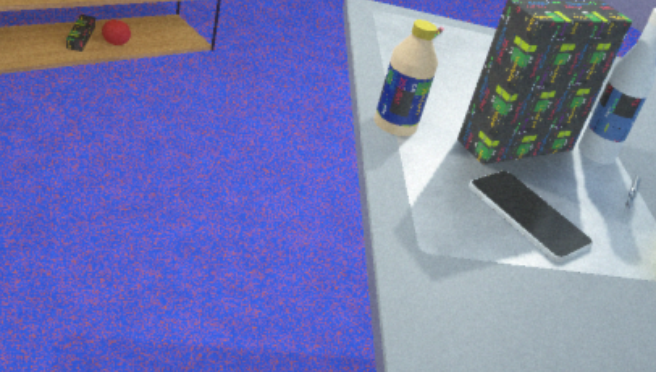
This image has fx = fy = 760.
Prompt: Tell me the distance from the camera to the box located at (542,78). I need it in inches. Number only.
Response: 37

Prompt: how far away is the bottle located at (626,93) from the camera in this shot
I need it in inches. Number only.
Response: 39

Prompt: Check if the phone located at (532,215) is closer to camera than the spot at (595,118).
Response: yes

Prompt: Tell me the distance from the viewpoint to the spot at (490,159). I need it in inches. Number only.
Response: 39

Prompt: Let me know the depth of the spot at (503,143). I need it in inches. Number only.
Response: 39

